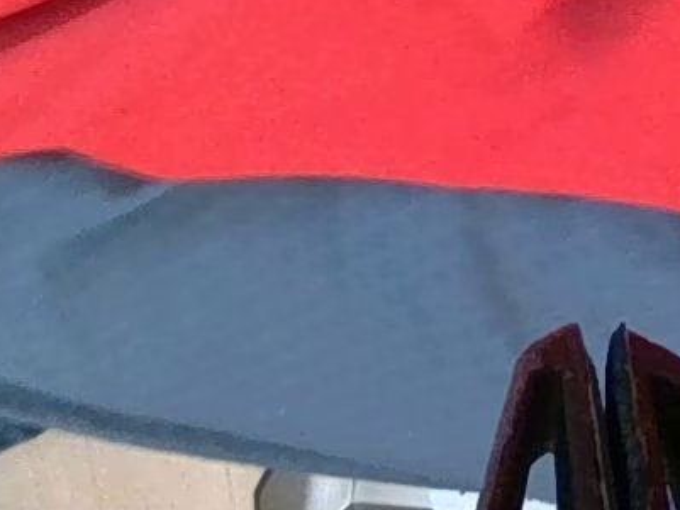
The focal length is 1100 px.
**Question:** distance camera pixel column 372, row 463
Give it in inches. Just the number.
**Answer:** 13.8

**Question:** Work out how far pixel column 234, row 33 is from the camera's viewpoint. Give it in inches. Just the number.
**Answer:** 10.4

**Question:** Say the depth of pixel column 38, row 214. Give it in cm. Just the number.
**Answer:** 33.4

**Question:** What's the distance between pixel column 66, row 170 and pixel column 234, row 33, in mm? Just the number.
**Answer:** 81

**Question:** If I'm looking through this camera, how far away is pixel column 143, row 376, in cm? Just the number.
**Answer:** 36.2

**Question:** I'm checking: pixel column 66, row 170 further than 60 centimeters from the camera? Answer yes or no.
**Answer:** No

